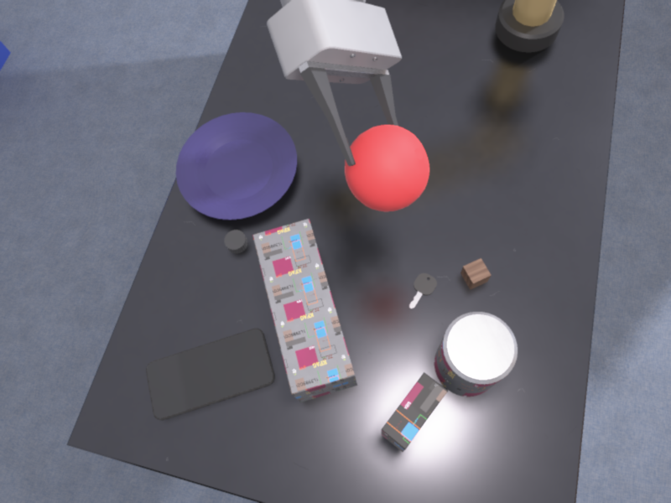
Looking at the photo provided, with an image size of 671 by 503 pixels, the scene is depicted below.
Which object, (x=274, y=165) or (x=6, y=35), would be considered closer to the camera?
(x=274, y=165)

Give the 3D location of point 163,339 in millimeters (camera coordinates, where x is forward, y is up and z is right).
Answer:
(696, -112, -218)

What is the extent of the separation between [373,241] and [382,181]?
0.27 meters

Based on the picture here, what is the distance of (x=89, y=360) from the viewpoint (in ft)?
5.00

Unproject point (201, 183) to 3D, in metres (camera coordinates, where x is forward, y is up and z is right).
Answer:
(0.768, 0.096, -0.187)

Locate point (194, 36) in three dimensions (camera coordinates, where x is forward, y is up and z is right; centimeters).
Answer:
(192.9, 75.5, -49.6)

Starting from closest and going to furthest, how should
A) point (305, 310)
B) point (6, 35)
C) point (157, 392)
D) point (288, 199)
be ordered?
point (305, 310) < point (157, 392) < point (288, 199) < point (6, 35)

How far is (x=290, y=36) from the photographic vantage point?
459mm

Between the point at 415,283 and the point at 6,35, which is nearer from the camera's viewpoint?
the point at 415,283

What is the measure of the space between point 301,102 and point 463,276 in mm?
351

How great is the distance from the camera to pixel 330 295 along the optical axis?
622mm

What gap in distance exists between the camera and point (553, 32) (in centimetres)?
78.7

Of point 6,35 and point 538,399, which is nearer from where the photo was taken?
point 538,399

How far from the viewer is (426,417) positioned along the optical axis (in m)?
0.56

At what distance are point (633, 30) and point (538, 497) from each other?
5.658ft

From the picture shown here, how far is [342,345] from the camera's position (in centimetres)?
60.0

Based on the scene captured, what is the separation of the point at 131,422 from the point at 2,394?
109.3 cm

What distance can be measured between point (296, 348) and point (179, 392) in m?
0.17

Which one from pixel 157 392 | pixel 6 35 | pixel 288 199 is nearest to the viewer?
pixel 157 392

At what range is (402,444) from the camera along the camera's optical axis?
1.803 feet

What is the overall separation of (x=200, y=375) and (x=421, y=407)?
273 mm

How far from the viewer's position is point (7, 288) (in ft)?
5.33

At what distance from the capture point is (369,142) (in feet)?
1.53
